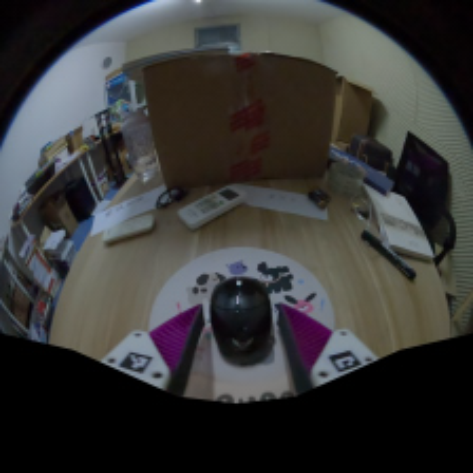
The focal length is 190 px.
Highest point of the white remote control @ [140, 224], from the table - 17 mm.
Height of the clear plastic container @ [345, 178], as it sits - 50 mm.
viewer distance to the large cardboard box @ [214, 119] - 312 mm.
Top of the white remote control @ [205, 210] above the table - 23 mm.
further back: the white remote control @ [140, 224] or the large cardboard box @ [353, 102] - The large cardboard box.
